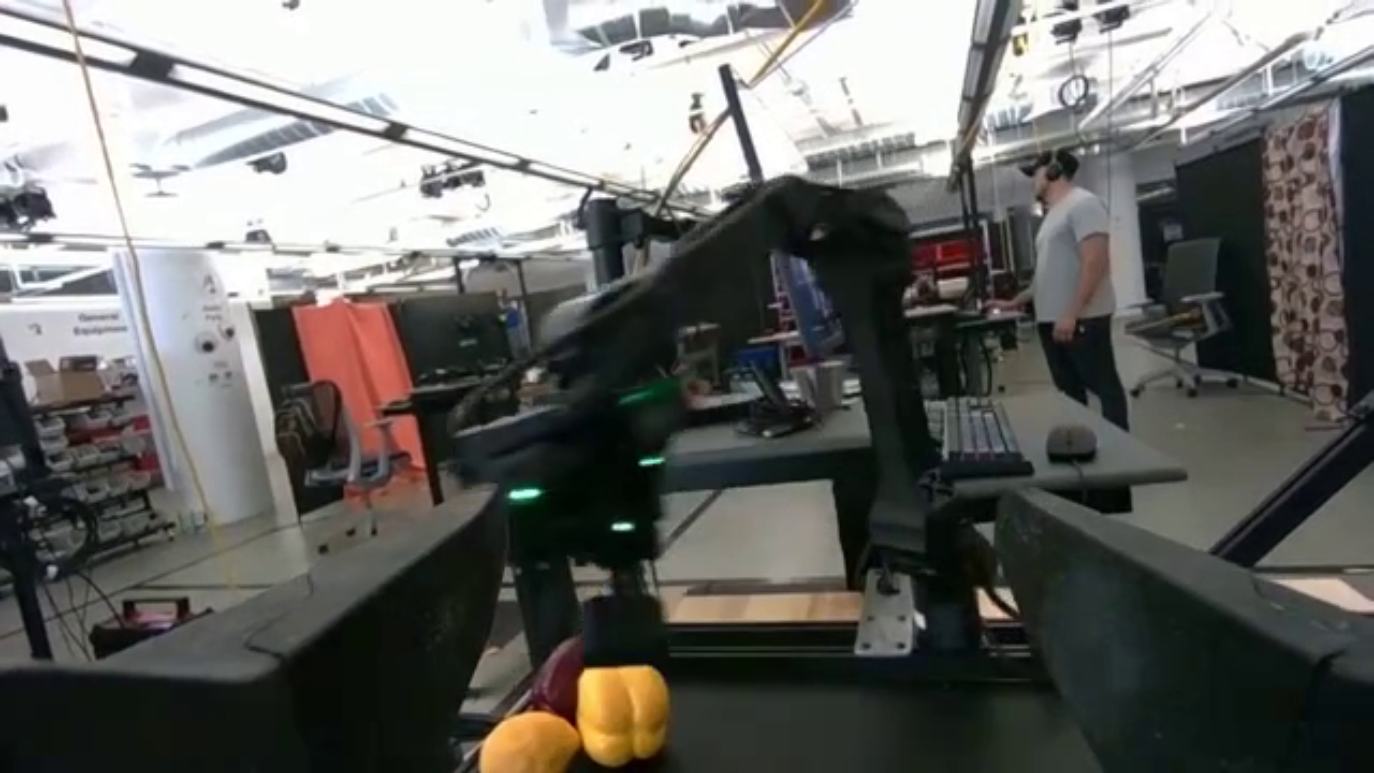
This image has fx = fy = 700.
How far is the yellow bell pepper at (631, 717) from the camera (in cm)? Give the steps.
True size ≈ 6.9 cm
Opposite edges: (578, 717), (666, 717)
Apparent size = 666 - 578 = 88 px
Distance from the camera = focal length × true size / apparent size = 700 × 6.9 / 88 = 54.9 cm
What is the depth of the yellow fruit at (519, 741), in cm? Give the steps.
True size ≈ 7.1 cm
Opposite edges: (486, 741), (578, 741)
Apparent size = 578 - 486 = 92 px
Distance from the camera = focal length × true size / apparent size = 700 × 7.1 / 92 = 54.0 cm
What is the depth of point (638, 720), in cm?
53.5
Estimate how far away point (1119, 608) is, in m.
0.079
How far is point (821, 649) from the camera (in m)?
0.659
